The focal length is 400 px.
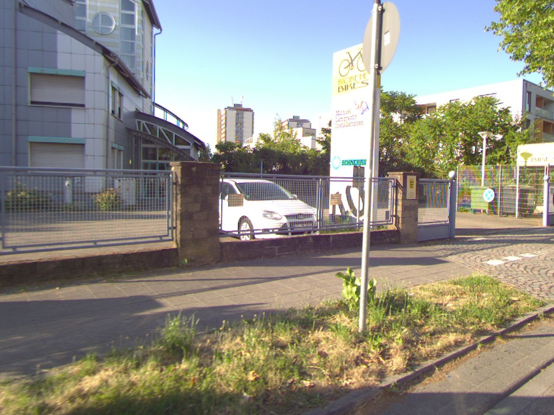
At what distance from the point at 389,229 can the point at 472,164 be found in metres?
18.2

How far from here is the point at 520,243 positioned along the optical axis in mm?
9317

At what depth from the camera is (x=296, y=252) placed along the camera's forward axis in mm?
7397

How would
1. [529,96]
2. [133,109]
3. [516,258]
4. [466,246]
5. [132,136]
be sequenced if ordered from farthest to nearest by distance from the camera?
[529,96], [133,109], [132,136], [466,246], [516,258]

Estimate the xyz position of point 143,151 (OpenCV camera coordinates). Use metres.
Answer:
(-10.43, -4.23, 32.50)

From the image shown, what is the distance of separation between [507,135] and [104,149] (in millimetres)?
21867

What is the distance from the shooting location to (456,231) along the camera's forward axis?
11934 mm

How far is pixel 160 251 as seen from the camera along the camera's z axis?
6091mm

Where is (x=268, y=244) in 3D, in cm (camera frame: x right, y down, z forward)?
(-13, 61, 710)

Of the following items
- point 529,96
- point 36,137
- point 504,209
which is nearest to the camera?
point 504,209

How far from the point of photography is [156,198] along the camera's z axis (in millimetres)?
6149

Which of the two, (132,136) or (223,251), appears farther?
(132,136)

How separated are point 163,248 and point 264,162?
5133cm

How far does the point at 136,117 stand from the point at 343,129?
819 inches

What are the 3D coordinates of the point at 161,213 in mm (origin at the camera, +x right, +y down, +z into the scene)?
(-1731, 90, 6263)

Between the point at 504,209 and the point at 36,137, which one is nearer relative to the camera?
the point at 504,209

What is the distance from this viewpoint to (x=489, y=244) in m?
9.06

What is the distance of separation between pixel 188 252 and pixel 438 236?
662cm

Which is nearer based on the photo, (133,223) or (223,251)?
(133,223)

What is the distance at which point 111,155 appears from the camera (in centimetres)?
2271

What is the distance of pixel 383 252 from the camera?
786cm

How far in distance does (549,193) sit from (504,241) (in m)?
5.83

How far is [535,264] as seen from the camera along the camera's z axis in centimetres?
697
